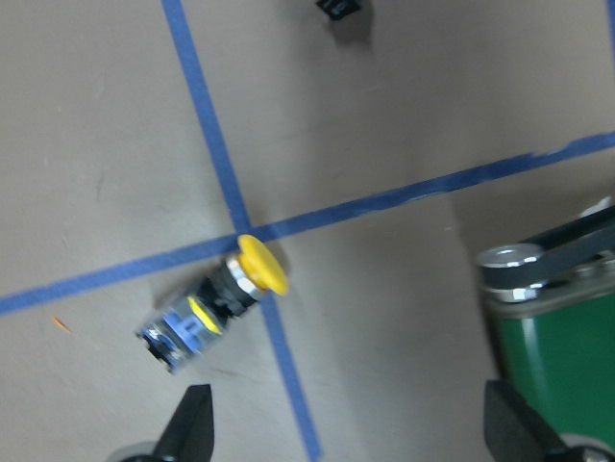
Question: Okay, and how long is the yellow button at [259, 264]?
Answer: 3.8 centimetres

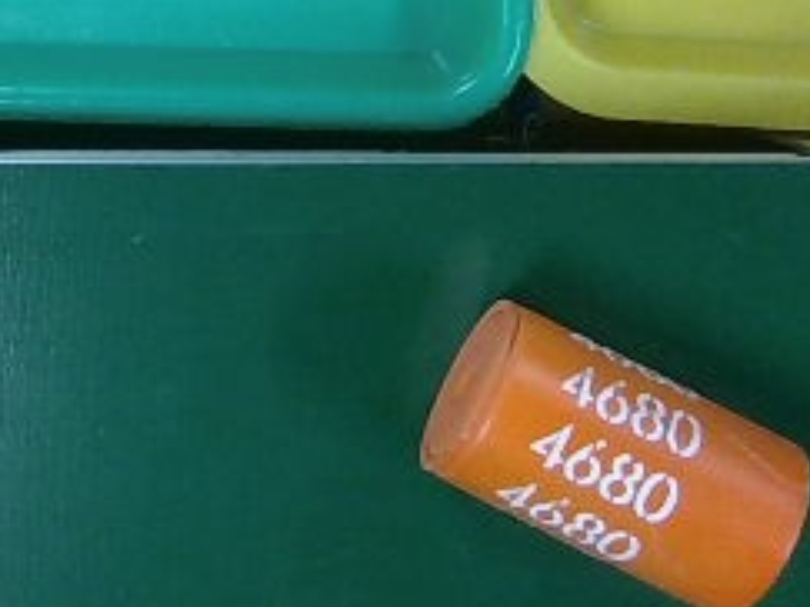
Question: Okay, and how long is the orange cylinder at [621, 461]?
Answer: 8.9 centimetres

